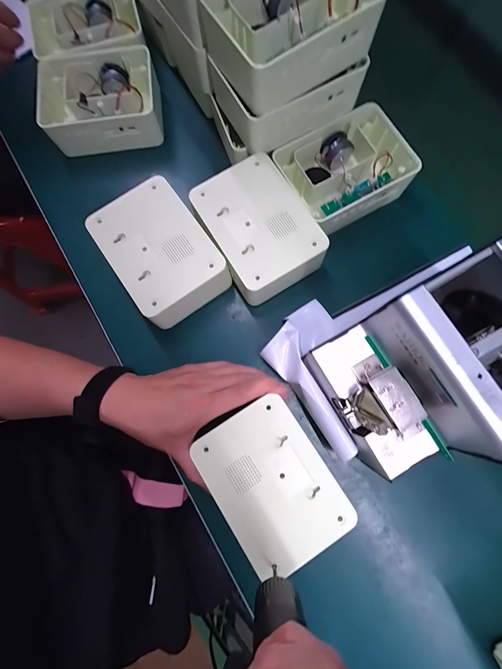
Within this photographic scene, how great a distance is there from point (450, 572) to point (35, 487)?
46.3cm

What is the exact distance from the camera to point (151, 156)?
0.42 meters

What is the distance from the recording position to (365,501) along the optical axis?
31.5 cm

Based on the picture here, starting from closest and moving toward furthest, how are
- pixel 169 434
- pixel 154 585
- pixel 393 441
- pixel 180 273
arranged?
pixel 393 441 → pixel 169 434 → pixel 180 273 → pixel 154 585

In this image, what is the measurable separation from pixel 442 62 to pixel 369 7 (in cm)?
43.6

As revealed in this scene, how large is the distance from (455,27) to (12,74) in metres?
0.75

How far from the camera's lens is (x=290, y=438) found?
0.919 feet

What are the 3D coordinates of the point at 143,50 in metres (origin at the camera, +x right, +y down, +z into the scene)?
(-0.136, -0.359, 0.375)

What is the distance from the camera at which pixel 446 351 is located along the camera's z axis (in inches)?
7.76

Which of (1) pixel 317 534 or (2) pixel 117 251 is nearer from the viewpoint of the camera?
(1) pixel 317 534

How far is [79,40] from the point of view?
1.307 feet

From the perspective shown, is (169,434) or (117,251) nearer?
(169,434)

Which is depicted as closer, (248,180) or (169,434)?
(169,434)

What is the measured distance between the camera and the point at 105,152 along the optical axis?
0.40 meters

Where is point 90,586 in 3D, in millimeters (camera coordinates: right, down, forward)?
(-189, 296, 348)

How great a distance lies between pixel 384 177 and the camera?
353 millimetres

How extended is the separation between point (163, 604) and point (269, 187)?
49.9 cm

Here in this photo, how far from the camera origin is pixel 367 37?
282 mm

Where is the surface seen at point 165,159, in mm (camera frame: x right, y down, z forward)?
(-128, -262, 445)

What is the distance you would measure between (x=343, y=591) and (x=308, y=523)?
0.10m

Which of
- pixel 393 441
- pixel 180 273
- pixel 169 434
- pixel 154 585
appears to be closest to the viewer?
pixel 393 441

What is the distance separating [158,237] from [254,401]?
0.649 feet

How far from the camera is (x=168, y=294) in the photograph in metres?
0.30
